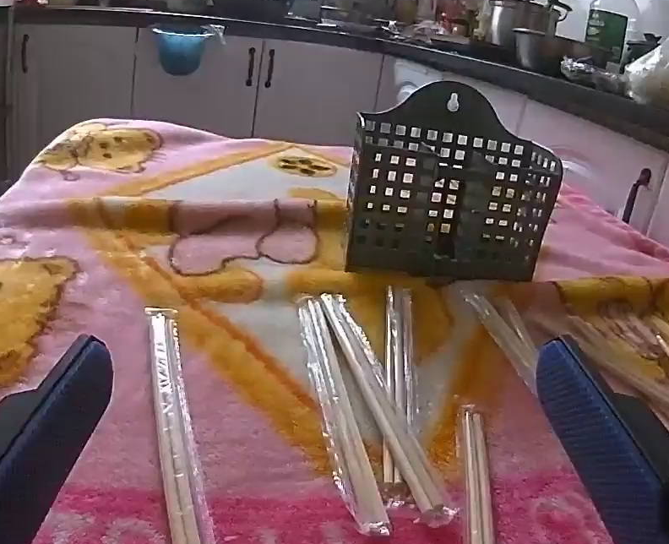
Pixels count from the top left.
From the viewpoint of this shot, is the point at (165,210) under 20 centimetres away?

no

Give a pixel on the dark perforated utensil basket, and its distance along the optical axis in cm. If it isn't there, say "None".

(454,192), 41.2 centimetres

